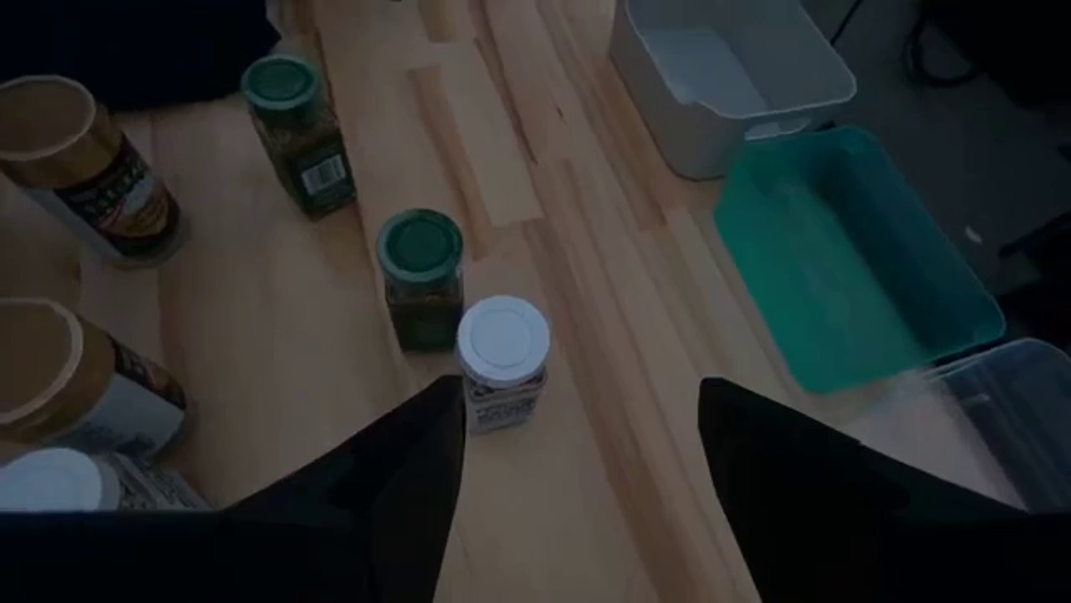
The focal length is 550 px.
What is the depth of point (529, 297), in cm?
39.6
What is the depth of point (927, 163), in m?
1.739
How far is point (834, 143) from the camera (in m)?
0.428
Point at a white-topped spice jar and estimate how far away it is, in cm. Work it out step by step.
Location: (504, 332)
Edges: (463, 368), (547, 356)
Apparent size = √((547 - 463)² + (368 - 356)²) = 85 px
Actual size ≈ 4.1 cm
Distance from the camera = focal length · actual size / apparent size = 550 · 4.1 / 85 = 26.5 cm
